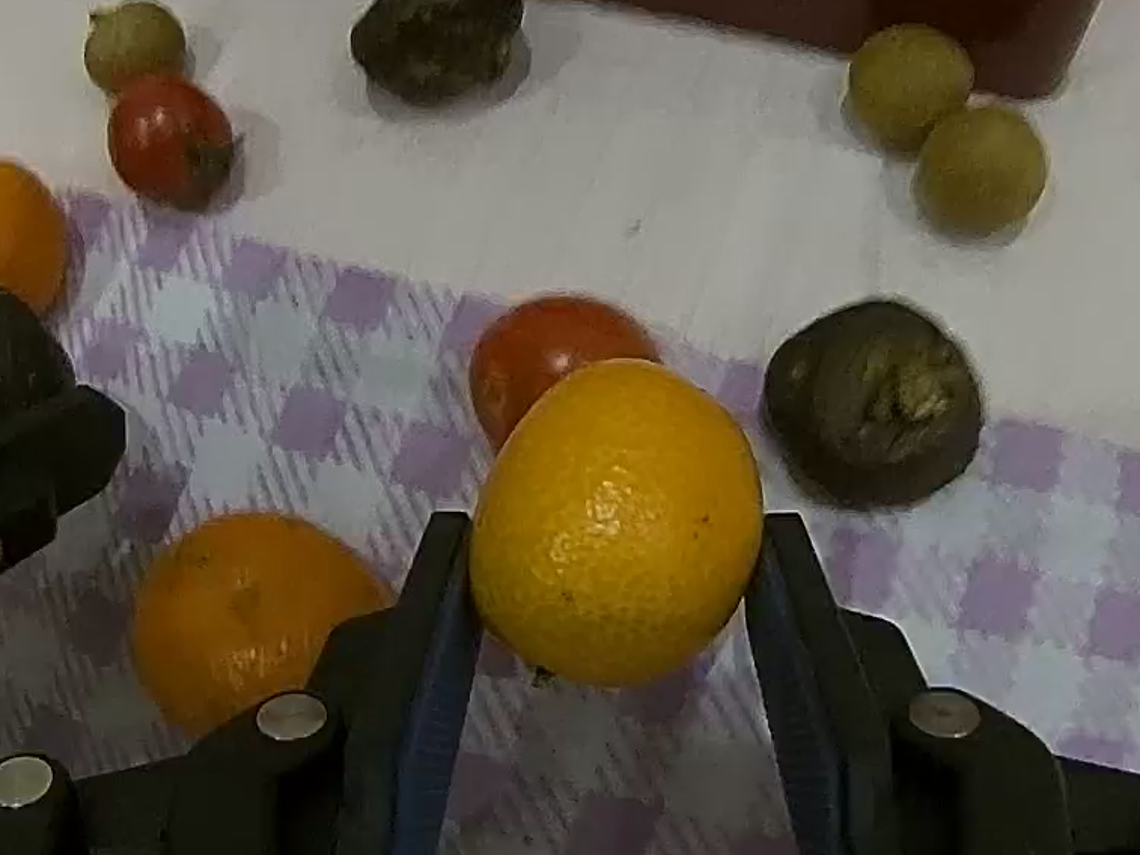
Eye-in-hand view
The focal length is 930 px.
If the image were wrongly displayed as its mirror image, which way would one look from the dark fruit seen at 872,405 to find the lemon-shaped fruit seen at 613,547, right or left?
right
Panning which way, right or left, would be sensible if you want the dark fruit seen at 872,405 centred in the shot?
right
